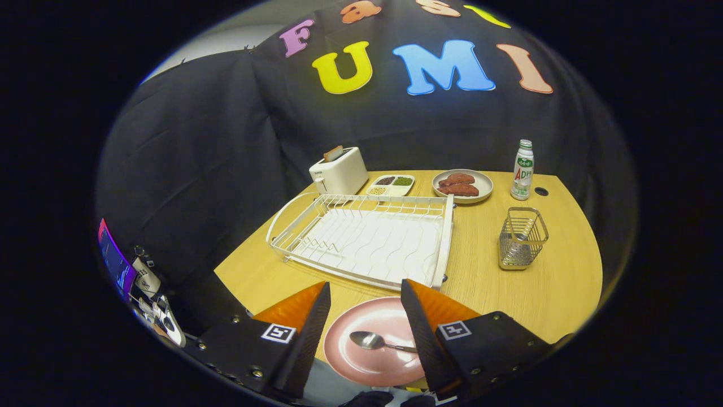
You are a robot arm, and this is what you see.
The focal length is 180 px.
* **true distance the white toaster at (339, 169) to the divided snack tray at (391, 184) (inches):** 7.7
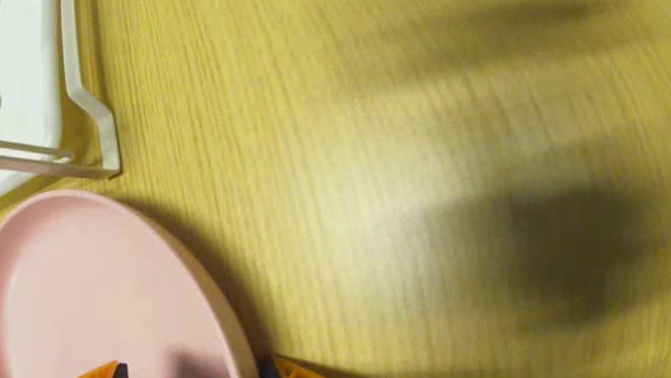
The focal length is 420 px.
* **true distance the plate at (106, 340) to the table at (411, 110) (inches):** 6.6
